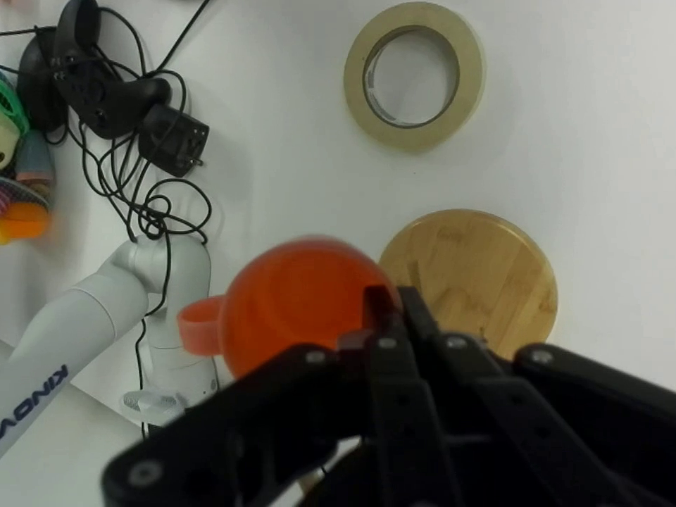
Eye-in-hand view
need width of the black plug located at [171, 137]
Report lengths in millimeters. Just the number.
67
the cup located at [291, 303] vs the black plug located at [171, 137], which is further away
black plug
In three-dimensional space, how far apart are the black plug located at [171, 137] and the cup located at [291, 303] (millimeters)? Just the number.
387
